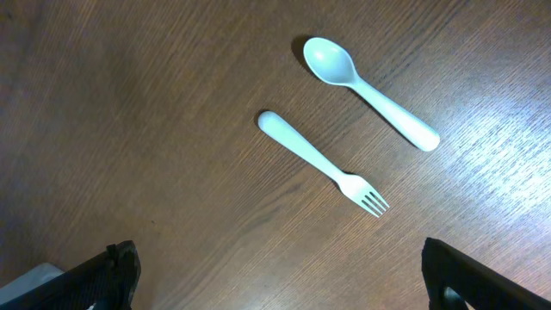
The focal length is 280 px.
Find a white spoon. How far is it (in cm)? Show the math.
Position in the image: (328, 58)
Opposite edges: (306, 41), (429, 151)
Apparent size = √((429 − 306)² + (151 − 41)²) = 165 px
Real size ≈ 15.9 cm
Distance from the camera = focal length × real size ÷ apparent size = 280 × 15.9 ÷ 165 = 27.0 cm
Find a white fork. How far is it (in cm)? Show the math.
Position in the image: (355, 186)
Opposite edges: (259, 116), (385, 210)
Apparent size = √((385 − 259)² + (210 − 116)²) = 157 px
Real size ≈ 16.8 cm
Distance from the camera = focal length × real size ÷ apparent size = 280 × 16.8 ÷ 157 = 30.0 cm
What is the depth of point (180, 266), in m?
0.349
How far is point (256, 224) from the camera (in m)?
0.321
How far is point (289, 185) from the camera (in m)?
0.304
